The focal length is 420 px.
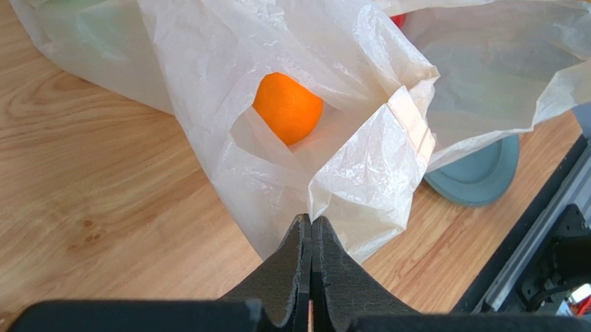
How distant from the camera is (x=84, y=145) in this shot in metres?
0.312

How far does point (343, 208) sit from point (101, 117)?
244 millimetres

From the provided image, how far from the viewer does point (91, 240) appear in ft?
0.983

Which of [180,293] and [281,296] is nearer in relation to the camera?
[281,296]

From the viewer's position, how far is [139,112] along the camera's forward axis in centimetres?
33.6

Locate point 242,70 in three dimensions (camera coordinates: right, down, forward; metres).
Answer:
(-0.021, -0.039, 0.171)

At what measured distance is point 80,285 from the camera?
11.40 inches

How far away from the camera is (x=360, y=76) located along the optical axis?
6.76 inches

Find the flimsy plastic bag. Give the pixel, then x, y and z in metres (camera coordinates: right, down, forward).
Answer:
[215,65], at (-0.032, -0.040, 0.172)

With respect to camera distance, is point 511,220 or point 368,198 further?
point 511,220

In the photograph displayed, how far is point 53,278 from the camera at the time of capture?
284mm

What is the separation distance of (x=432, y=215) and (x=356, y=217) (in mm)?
341

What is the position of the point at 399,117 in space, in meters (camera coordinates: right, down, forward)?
(0.039, -0.018, 0.156)

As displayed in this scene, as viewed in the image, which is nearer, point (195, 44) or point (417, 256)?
point (195, 44)

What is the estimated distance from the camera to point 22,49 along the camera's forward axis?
0.308 meters

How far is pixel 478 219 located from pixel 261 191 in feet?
1.376

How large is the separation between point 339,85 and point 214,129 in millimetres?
54

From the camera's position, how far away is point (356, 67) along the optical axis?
0.171 m
